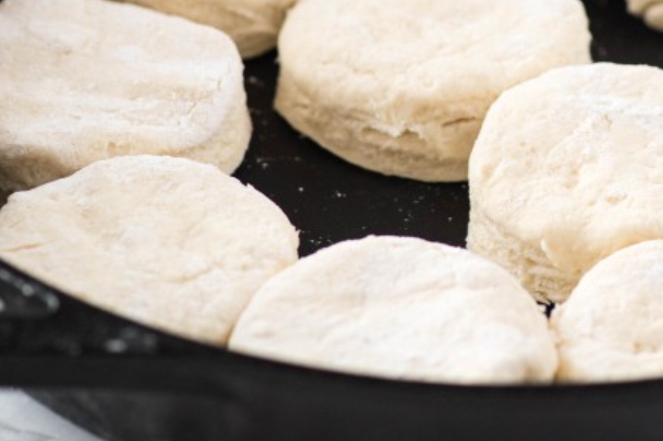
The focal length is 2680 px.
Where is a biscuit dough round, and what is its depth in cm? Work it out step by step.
Location: (399, 315)
Opposite edges: (252, 300), (549, 333)
Span in the image = √((549 − 252)² + (333 − 300)²) = 299 px
True span ≈ 6.3 cm
Depth = focal length × true span / span in the image = 2680 × 6.3 / 299 = 56.5 cm
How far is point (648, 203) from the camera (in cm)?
60.2
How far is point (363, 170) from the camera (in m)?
0.65
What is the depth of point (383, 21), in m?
0.66
